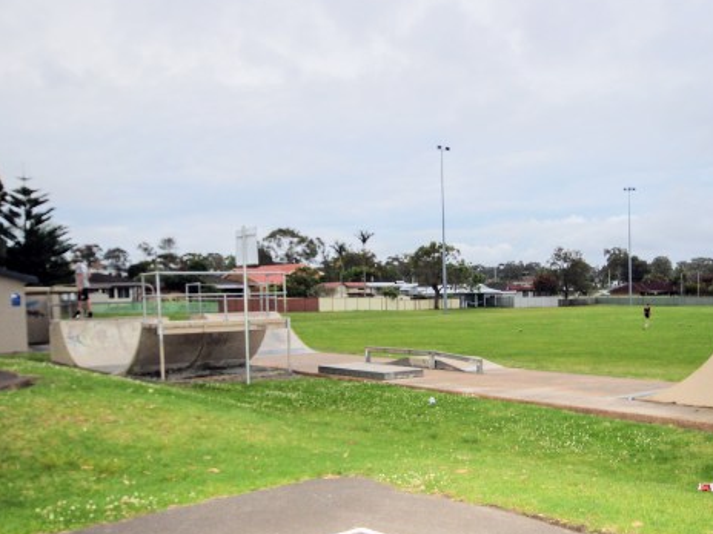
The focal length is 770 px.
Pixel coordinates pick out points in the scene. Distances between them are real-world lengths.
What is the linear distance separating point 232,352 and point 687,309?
201 ft

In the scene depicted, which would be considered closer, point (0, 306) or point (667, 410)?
point (667, 410)

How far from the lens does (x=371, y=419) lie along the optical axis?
566 inches

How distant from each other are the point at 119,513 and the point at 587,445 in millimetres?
6993

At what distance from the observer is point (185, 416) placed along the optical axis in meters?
12.2

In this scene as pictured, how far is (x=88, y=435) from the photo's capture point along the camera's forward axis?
408 inches

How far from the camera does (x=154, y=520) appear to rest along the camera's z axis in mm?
7472

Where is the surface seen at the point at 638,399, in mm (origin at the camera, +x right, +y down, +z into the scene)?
(5539, 2615, 14528)

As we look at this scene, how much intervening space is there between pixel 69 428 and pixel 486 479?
18.3ft

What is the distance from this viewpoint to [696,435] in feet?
38.1

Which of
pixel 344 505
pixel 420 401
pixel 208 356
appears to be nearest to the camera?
pixel 344 505

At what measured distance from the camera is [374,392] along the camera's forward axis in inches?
676

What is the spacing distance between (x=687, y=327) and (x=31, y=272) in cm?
4872

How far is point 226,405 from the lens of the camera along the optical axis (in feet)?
49.6

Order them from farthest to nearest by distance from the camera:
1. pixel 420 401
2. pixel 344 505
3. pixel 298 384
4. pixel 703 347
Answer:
pixel 703 347 → pixel 298 384 → pixel 420 401 → pixel 344 505

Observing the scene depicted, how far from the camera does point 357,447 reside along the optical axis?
11.3 meters

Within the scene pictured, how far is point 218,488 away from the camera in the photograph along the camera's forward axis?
8552 millimetres

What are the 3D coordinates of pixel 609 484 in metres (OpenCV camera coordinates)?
(2.96, 2.55, 8.64)

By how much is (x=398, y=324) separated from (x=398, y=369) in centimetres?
3384

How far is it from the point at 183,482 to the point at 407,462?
2.79m

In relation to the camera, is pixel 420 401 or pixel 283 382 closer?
pixel 420 401

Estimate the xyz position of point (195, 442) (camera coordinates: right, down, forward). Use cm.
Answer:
(-217, 243, 1072)

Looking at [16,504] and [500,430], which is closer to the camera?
[16,504]
